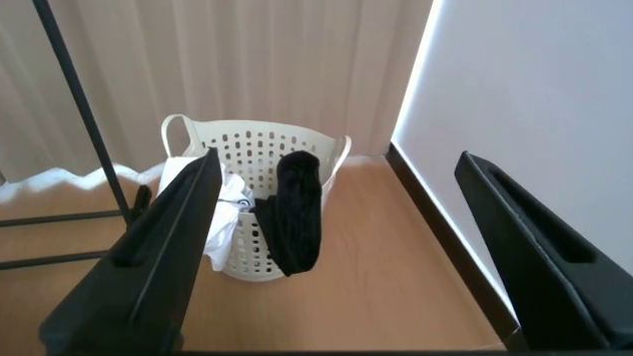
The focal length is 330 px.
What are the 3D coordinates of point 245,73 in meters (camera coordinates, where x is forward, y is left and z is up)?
(1.042, 0.226, 0.333)

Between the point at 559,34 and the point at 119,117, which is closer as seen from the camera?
the point at 559,34

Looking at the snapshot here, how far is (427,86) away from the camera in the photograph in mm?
1115

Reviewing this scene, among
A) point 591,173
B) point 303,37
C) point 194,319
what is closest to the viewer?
point 591,173

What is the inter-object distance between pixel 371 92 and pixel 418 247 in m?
0.57

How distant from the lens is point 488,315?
35.68 inches

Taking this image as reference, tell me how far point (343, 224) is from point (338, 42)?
0.60 meters

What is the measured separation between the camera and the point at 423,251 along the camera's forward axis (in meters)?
1.07

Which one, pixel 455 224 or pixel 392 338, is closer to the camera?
pixel 392 338

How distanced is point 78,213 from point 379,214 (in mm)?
1019

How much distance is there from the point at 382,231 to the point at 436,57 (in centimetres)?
60.2

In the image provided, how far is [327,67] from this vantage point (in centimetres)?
109.8

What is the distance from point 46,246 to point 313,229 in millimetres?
860

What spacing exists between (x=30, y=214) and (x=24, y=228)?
6.2 cm

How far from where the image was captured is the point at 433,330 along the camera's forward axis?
34.26 inches

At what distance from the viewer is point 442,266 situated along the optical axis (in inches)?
40.74

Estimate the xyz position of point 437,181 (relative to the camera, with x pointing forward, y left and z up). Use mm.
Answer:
(1100, -410, -12)

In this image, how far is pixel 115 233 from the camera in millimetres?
1004

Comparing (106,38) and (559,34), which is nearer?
(559,34)

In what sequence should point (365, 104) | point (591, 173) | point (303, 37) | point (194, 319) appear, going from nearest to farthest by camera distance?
point (591, 173)
point (194, 319)
point (303, 37)
point (365, 104)

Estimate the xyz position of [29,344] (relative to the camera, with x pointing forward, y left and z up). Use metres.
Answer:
(0.747, 0.671, -0.389)

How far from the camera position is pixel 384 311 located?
2.947ft

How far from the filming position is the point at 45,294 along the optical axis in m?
0.84
